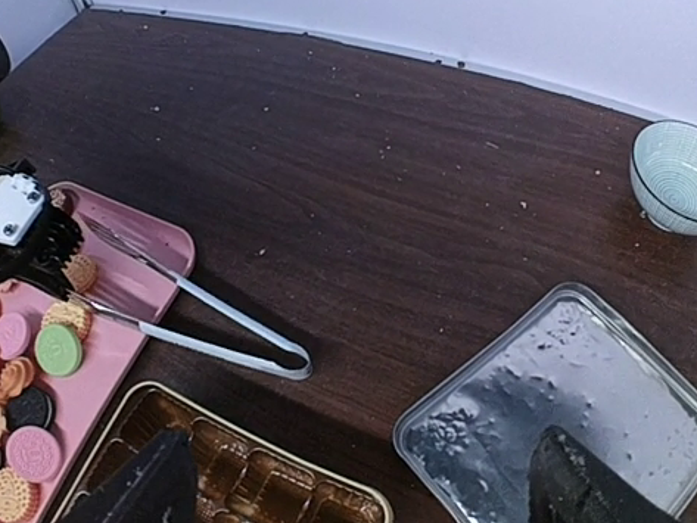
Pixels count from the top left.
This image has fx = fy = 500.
The gripper lines up with the tan cookie near (12, 497) by moving to the left.
To come in line with the gripper, the black cookie near (31, 408) has to travel across the image to the right.
the tan cookie near (12, 497) is the destination; in depth from the camera, the pink tray near (127, 285) goes closer
From the pink tray near (127, 285), the jaws are off to the right as seen in the photo.
